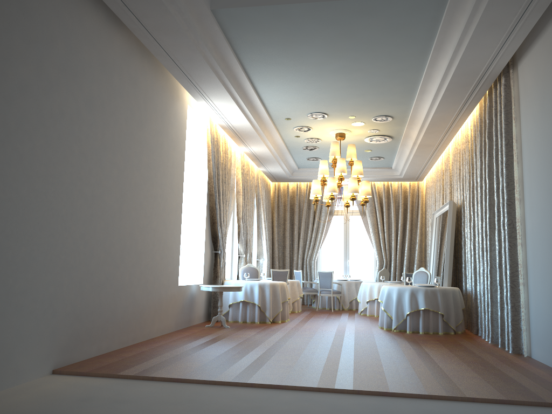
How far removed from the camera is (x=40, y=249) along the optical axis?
470cm

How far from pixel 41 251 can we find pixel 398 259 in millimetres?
12267

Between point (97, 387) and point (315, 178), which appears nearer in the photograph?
point (97, 387)

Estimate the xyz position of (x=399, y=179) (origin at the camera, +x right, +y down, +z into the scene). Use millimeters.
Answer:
(3958, -871, 15292)

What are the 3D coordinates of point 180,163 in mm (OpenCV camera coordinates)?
(-1681, -776, 8447)

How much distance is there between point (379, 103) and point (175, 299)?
5.27 m

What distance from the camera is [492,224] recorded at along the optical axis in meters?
7.82

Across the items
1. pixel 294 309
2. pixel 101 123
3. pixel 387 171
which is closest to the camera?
pixel 101 123

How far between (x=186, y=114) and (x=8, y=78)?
4.55 m

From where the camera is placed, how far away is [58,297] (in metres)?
4.99

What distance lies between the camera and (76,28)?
529 cm

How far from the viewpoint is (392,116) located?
32.6 feet

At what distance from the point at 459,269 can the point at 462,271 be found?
0.48m

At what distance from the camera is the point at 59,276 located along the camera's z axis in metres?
5.01

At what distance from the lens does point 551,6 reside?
18.9 ft

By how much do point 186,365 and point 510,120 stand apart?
573cm

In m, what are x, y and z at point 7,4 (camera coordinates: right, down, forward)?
(-2.39, -1.80, 4.25)

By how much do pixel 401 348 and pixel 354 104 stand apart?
15.5 ft

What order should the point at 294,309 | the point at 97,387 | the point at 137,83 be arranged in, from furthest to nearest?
the point at 294,309
the point at 137,83
the point at 97,387

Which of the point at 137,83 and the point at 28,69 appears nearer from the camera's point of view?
the point at 28,69

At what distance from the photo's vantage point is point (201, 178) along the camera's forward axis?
10.00 meters

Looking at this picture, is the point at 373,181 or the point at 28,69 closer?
the point at 28,69

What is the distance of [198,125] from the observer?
1005 centimetres
